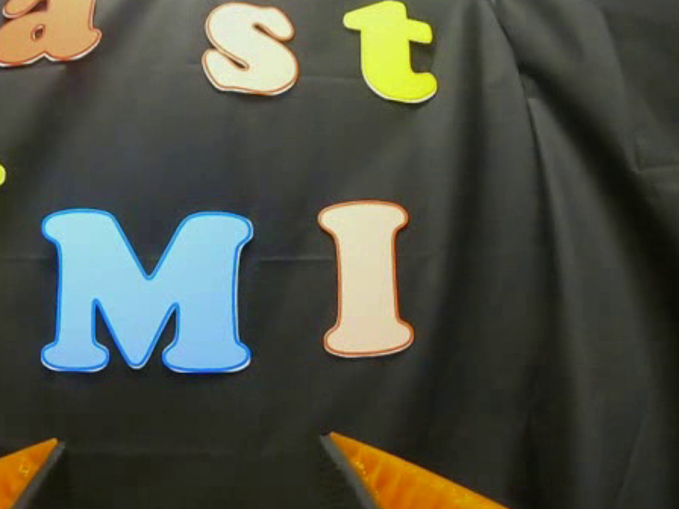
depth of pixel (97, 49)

Estimated at 30.2 inches.

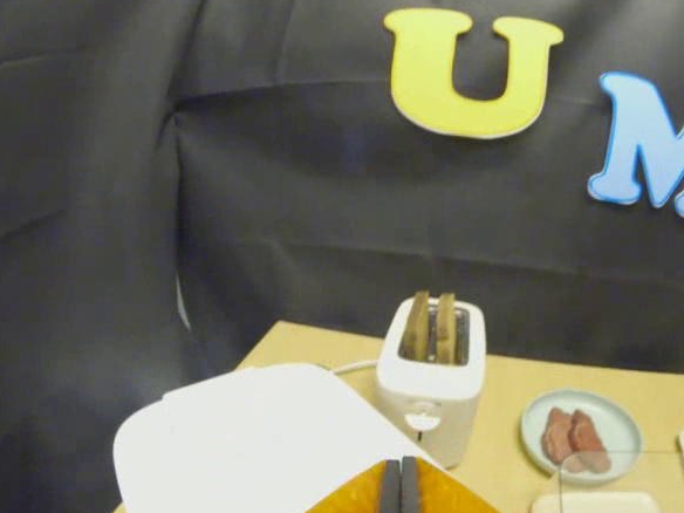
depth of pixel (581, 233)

Estimated at 24.9 inches.

